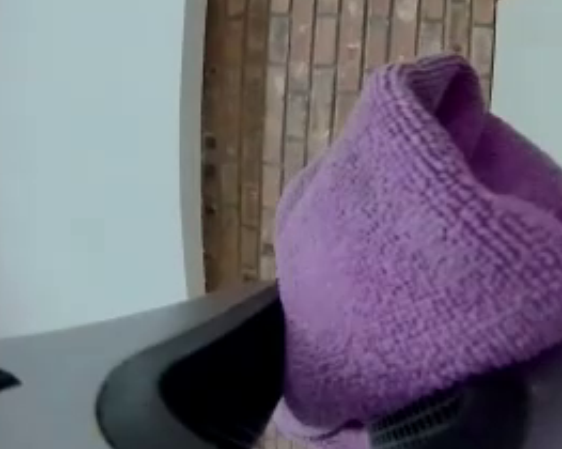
The depth of the spot at (43, 225) exceeds that of the spot at (404, 41) by 38.6 cm.
The depth of the spot at (48, 261) exceeds that of the spot at (67, 176) by 18.7 cm.
The camera's distance to the spot at (257, 212) comes out to 87.3 cm.
As the crow flies, the spot at (257, 212) to the spot at (48, 261) is 77.3 cm.
By my estimate, the spot at (204, 204) is 91.7 cm from the camera.
The range from the camera to the spot at (189, 223) is 81.2 cm.
The real-world distance between the spot at (67, 176) and the spot at (204, 204) is approximately 40.4 cm.
